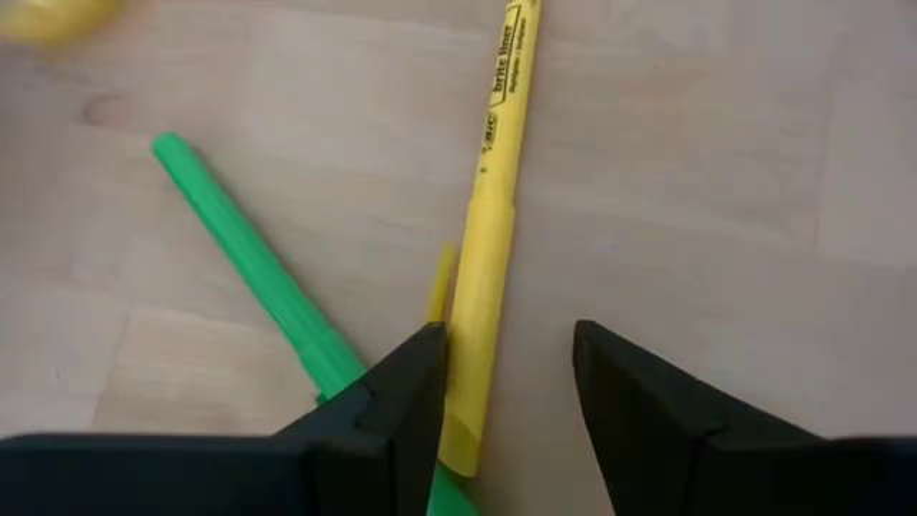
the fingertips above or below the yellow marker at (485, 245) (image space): Below.
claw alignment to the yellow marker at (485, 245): 5 mm to the left, 20 mm up.
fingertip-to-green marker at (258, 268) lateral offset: 60 mm to the left.
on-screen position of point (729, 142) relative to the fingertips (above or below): Above.
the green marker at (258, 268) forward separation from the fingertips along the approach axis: 11 mm.
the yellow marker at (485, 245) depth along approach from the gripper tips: 9 mm.
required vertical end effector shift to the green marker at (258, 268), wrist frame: 14 mm up.
